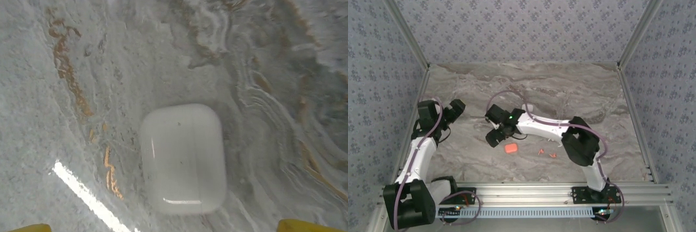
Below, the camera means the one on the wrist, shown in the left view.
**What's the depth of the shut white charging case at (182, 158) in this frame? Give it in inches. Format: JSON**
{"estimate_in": 5.3}

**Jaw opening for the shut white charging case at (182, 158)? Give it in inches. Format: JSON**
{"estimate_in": 1.8}

